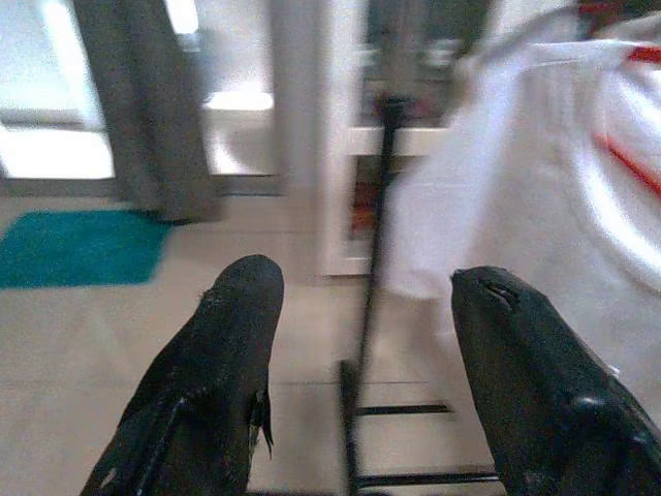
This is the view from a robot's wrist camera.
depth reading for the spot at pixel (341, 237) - 1.021 m
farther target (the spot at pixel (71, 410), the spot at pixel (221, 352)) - The spot at pixel (71, 410)
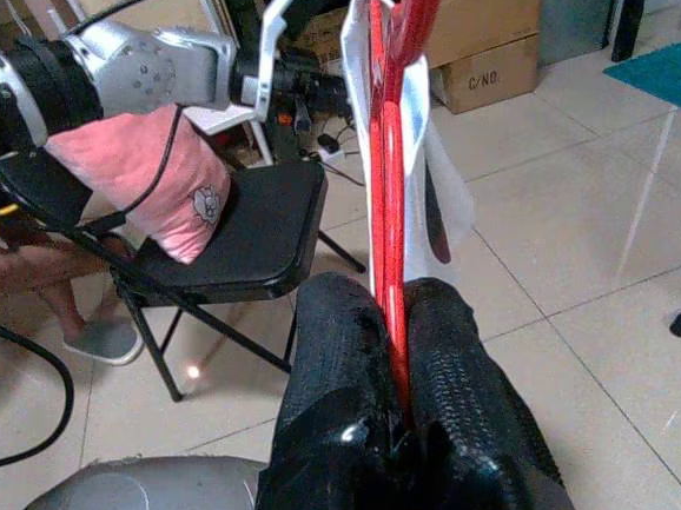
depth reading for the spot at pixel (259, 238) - 0.917 m
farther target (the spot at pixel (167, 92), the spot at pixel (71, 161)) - The spot at pixel (71, 161)
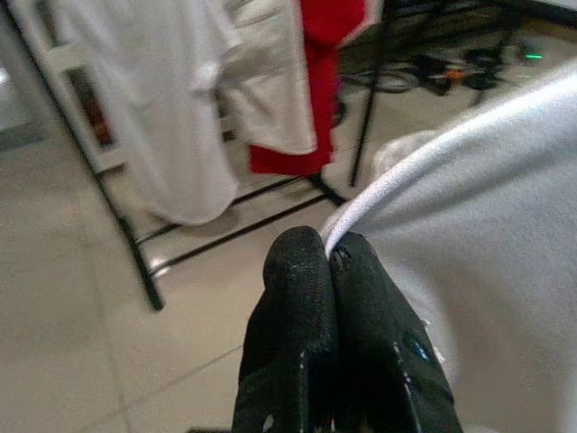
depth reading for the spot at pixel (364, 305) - 0.064 m
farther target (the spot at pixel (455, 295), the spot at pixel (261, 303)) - The spot at pixel (455, 295)
